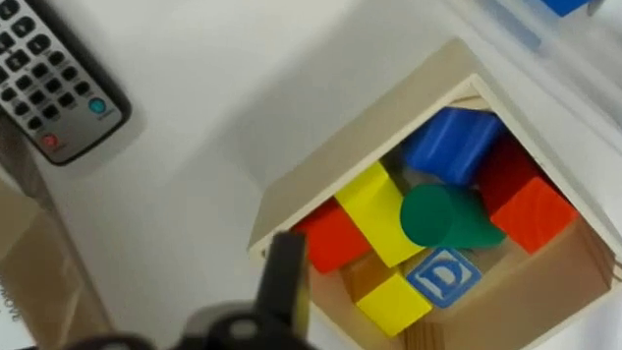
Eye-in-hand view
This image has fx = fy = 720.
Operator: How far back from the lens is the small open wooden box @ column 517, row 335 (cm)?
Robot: 34.5
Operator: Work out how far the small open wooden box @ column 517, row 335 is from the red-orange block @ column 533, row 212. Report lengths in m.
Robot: 0.080
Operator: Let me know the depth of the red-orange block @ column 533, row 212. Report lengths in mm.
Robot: 295
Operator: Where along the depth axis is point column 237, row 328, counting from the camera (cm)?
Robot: 11.5
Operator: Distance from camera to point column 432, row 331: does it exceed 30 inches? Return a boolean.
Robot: False
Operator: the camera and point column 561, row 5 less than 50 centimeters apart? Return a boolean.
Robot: True
